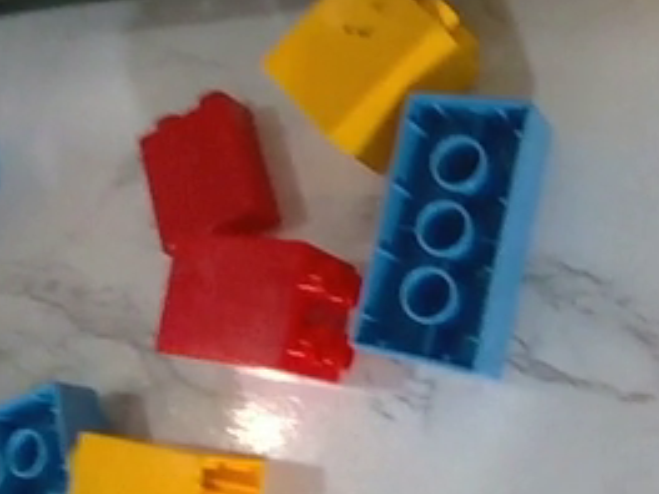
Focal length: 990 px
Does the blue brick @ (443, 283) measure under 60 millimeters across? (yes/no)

yes

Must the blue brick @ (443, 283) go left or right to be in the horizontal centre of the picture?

left

